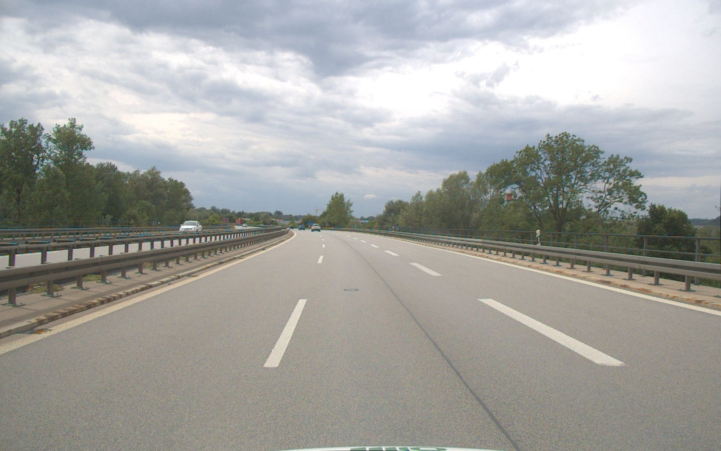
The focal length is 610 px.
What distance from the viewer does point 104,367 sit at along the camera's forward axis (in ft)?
20.9

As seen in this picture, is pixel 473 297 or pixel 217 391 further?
pixel 473 297

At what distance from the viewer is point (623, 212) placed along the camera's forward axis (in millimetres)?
67811

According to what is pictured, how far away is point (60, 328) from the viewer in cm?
878

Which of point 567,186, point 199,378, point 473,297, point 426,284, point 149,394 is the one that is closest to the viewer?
point 149,394

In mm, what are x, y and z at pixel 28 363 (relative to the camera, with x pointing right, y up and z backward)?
(-3637, -1456, -6526)

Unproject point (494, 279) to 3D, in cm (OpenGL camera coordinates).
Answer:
(349, -149, -1647)

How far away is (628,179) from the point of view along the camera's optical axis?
66015 mm

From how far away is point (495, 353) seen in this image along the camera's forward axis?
708cm

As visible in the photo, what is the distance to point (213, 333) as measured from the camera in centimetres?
839

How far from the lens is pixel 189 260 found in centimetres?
2198

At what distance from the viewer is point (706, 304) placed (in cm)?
1108

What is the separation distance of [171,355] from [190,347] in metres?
0.44

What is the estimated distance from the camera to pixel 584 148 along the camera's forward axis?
67.4 meters

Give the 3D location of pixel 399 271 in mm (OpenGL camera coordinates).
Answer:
(1053, -1502, -19377)

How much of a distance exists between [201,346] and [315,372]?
6.52 ft

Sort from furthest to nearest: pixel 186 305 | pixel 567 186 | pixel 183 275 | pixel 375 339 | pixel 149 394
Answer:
1. pixel 567 186
2. pixel 183 275
3. pixel 186 305
4. pixel 375 339
5. pixel 149 394

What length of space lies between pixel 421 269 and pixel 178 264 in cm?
813

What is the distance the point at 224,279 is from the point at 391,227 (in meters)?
54.2

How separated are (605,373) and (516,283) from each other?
9.12 metres

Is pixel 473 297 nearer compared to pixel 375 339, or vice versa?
pixel 375 339

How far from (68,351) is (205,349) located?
1.63 m
